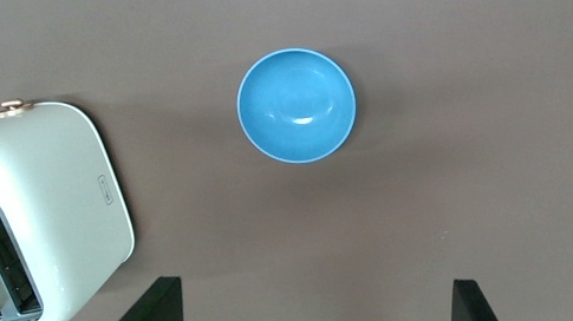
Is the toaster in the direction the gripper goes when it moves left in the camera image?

yes

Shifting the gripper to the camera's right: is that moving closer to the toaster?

no

